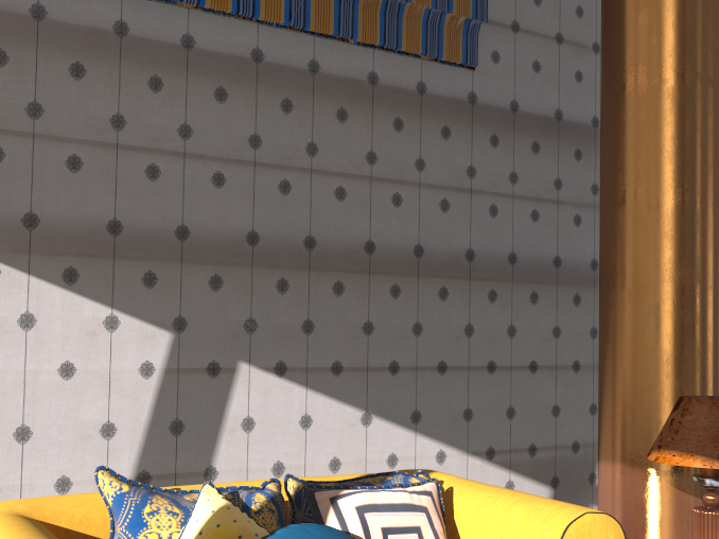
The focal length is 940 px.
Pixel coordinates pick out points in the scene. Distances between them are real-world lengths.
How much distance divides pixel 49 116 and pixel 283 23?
123cm

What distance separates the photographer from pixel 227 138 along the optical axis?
4622 mm

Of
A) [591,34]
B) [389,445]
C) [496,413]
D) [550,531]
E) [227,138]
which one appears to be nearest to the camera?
[550,531]

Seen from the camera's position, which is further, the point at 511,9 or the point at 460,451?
the point at 511,9

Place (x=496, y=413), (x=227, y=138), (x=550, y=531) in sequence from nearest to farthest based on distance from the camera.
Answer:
1. (x=550, y=531)
2. (x=227, y=138)
3. (x=496, y=413)

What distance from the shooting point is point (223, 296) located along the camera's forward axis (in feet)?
15.0

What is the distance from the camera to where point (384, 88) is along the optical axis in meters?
5.08

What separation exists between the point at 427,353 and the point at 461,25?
1837 millimetres

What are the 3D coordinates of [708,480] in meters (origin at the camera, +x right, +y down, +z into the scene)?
(1.19, 0.72, 3.09)

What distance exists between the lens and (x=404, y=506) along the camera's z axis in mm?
2984

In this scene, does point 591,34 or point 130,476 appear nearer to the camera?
point 130,476

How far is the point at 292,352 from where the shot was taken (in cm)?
473

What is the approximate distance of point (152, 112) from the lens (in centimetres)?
445

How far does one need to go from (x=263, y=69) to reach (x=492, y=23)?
152cm

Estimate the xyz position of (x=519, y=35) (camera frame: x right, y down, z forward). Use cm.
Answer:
(95, -139, 557)

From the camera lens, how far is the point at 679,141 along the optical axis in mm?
3653

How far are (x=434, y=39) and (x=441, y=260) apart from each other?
1.21 m

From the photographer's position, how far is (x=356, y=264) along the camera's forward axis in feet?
16.2

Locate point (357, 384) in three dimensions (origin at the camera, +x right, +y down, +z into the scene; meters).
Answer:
(-0.01, 0.60, 4.90)

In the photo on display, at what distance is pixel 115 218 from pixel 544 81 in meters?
2.73

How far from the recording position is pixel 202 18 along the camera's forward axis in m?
4.59

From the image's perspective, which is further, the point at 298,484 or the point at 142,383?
the point at 142,383

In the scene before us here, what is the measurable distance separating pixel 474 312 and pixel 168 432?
1.85m
